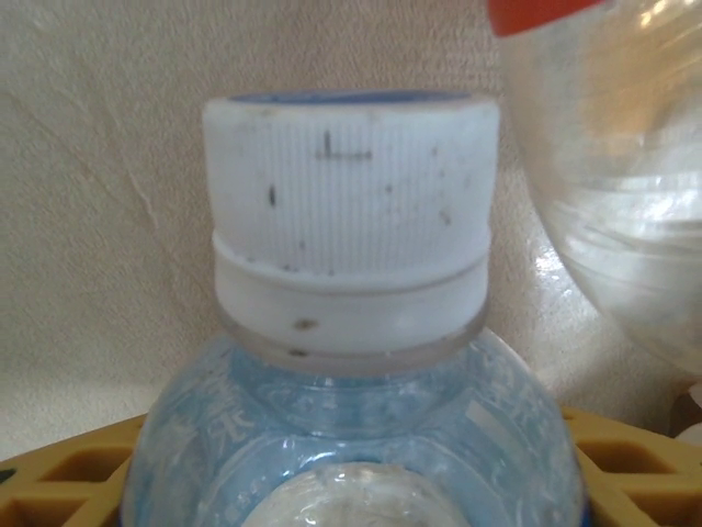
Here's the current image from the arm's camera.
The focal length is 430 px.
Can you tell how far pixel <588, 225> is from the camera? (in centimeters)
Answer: Around 8.2cm.
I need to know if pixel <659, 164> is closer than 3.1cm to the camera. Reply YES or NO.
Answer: NO.
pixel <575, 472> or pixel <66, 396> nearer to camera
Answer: Pixel <575, 472>.
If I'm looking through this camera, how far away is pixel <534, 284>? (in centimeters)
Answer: Around 8.9cm.
